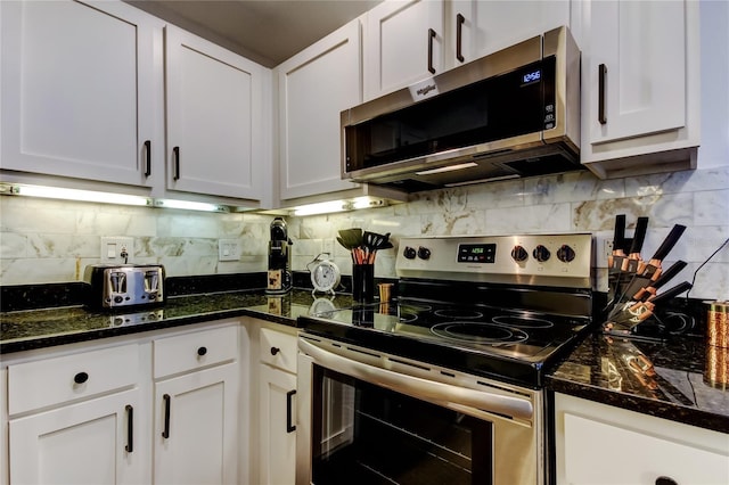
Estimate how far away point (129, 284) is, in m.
1.50
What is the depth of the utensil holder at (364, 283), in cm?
165.9
